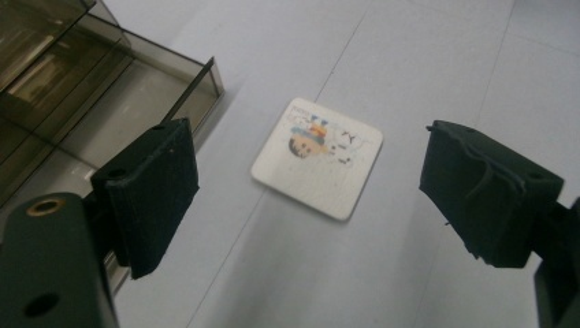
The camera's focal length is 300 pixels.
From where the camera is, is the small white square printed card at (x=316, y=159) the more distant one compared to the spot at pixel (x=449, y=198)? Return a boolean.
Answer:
true
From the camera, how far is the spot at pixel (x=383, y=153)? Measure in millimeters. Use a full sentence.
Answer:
The spot at pixel (x=383, y=153) has a depth from the camera of 167 mm.
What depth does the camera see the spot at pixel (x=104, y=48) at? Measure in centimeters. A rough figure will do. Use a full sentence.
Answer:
Looking through the camera, the spot at pixel (x=104, y=48) is about 20 cm away.
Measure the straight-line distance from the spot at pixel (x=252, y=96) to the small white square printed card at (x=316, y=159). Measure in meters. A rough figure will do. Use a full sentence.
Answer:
In the real scene, the spot at pixel (x=252, y=96) and the small white square printed card at (x=316, y=159) are separated by 0.06 m, point to point.
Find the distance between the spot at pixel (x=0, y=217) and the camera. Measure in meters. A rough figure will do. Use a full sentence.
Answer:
The camera is separated from the spot at pixel (x=0, y=217) by 0.16 m.
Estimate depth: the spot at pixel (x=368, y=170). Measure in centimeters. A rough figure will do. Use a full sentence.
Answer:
The camera sees the spot at pixel (x=368, y=170) at a depth of 16 cm.
